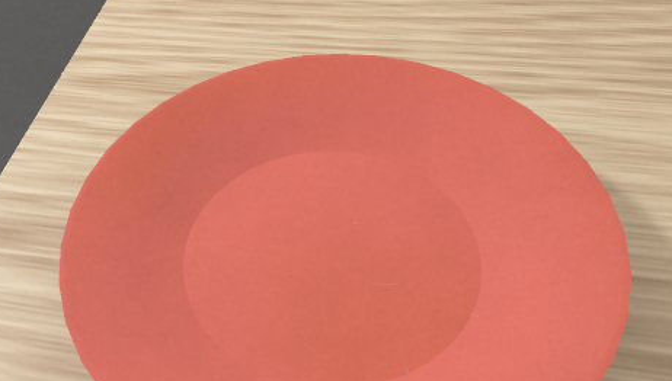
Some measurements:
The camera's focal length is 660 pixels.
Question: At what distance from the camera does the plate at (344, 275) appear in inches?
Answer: 10 in

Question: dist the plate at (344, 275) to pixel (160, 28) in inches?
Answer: 8 in

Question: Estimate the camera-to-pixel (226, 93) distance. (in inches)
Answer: 12 in

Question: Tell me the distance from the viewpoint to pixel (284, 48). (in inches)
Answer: 14 in

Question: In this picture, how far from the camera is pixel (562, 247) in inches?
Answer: 10 in

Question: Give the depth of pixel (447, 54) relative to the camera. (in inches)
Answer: 14 in

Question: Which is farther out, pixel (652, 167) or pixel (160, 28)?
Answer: pixel (160, 28)

